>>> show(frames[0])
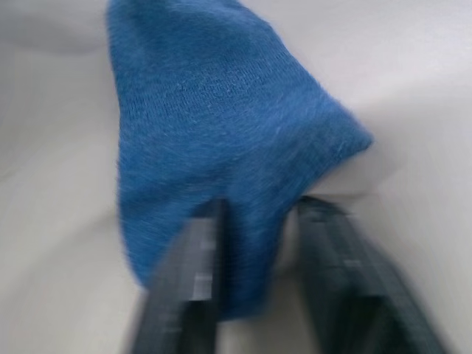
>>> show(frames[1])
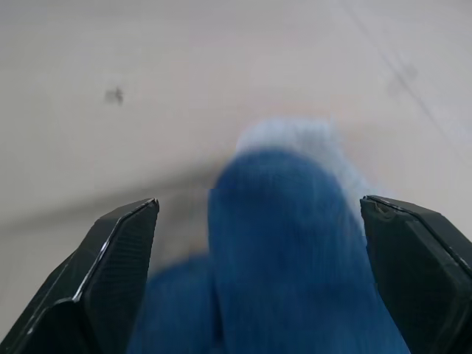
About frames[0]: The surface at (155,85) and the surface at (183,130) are 2.6 centimetres apart.
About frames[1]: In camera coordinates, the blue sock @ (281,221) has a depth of 10.6 centimetres.
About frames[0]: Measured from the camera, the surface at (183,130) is 11.0 centimetres away.
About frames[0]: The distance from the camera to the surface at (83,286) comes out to 9.5 centimetres.
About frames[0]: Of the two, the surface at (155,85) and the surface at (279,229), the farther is the surface at (155,85).
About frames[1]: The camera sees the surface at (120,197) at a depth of 11.6 centimetres.
